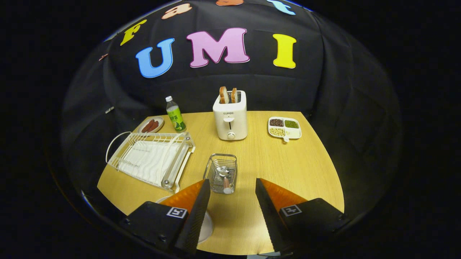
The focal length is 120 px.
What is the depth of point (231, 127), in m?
0.435
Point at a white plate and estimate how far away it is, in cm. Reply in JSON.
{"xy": [159, 119], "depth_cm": 66.4}
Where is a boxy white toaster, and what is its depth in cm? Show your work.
Location: (229, 112)
Opposite edges: (214, 116), (246, 115)
Apparent size = sqrt((246 - 214)^2 + (116 - 115)^2) = 32 px
Physical size ≈ 11.4 cm
Distance from the camera = focal length * physical size / apparent size = 120 * 11.4 / 32 = 42.8 cm
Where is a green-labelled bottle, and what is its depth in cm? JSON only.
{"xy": [173, 110], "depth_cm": 47.7}
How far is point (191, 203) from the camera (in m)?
0.083
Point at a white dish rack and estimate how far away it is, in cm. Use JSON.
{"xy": [151, 155], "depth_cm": 42.5}
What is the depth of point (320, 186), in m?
0.260
